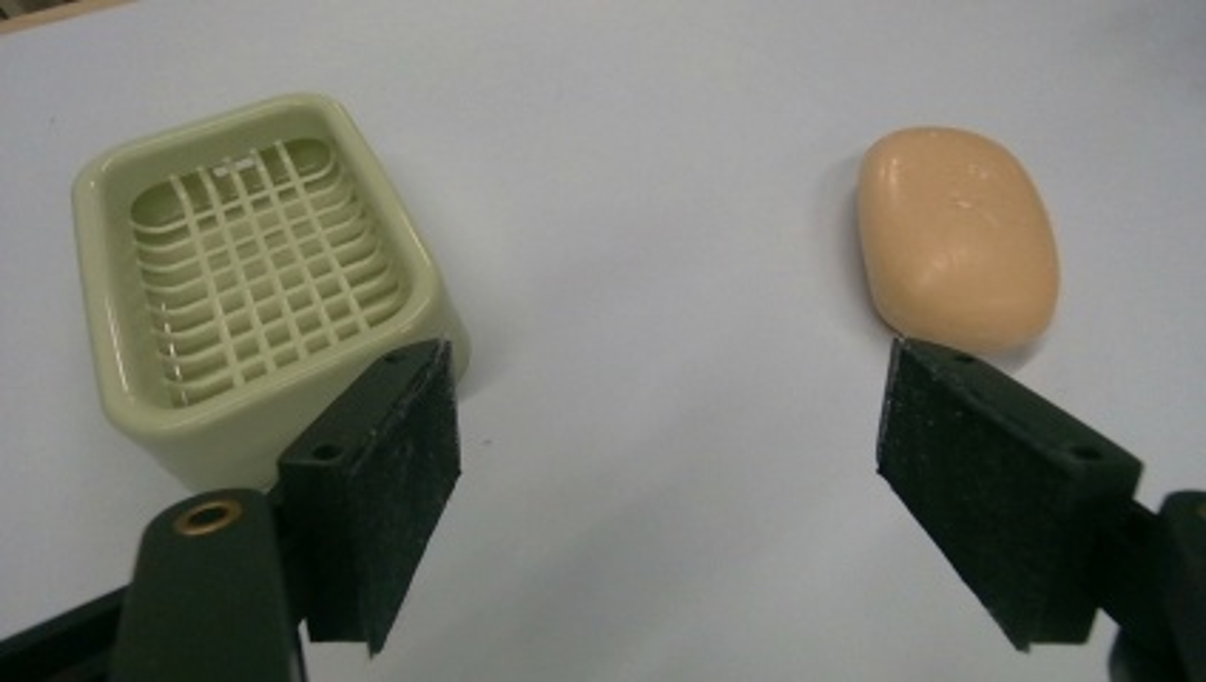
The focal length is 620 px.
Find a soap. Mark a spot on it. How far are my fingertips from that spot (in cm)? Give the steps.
Where the fingertips would meet: pixel (655, 382), depth ~ 11.4 cm
Soap: pixel (959, 237), depth ~ 18.2 cm
Ahead = object depth - fingertip depth = 18.2 - 11.4 = 6.8 cm
Right of the fingertips ~ 9.6 cm
Down from the fingertips ~ -3.8 cm
Distance = sqrt(ahead**2 + right**2 + down**2) = sqrt(6.8**2 + 9.6**2 + (-3.8)**2) = 12.4 cm
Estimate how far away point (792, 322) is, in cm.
19.4
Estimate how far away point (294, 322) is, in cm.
17.5
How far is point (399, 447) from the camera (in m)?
0.077
